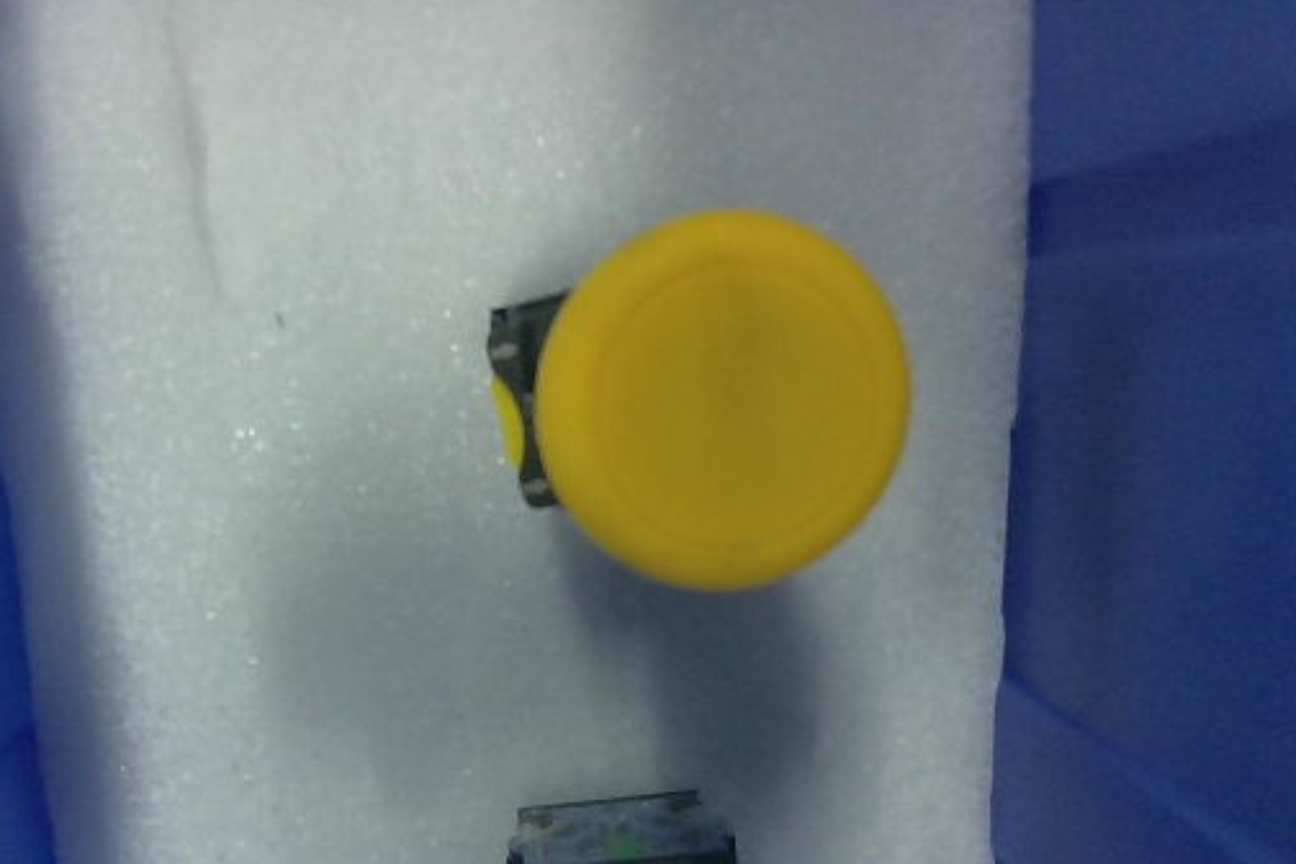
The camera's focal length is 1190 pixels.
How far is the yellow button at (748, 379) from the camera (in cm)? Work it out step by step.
Real size ≈ 3.8 cm
Edges: (575, 519), (872, 281)
Size in the image = √((872 - 575)² + (519 - 281)²) = 381 px
Distance = focal length · real size / size in the image = 1190 · 3.8 / 381 = 11.9 cm
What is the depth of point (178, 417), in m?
0.20
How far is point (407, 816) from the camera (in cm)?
21.0
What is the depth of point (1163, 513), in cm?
15.9
